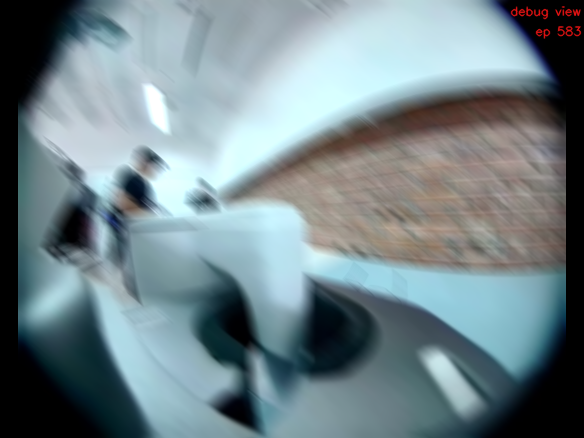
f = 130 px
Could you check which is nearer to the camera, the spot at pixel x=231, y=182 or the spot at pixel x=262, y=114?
The spot at pixel x=262, y=114
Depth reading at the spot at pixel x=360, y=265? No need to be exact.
Around 19 inches
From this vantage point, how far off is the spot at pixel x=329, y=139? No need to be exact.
Around 27 inches
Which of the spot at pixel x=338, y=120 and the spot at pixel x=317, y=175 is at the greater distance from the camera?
The spot at pixel x=317, y=175
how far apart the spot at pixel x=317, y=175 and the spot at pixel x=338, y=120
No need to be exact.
Around 13 inches
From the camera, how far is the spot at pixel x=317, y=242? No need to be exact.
Around 30 inches
